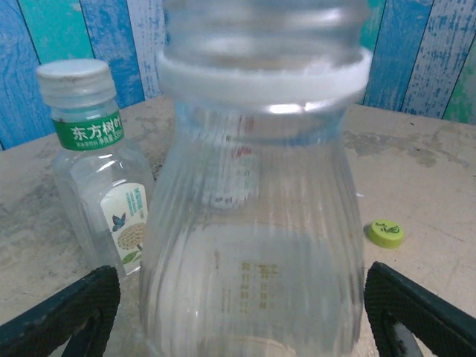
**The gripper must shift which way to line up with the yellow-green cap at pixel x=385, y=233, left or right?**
The answer is right.

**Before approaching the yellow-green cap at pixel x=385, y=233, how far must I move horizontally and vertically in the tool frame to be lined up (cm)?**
It's 13.4 centimeters right and 9.4 centimeters down in the gripper's frame.

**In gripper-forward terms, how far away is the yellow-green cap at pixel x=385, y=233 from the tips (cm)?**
Still 14.6 centimeters.

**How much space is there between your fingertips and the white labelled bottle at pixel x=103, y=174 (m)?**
Estimated at 0.131 meters.

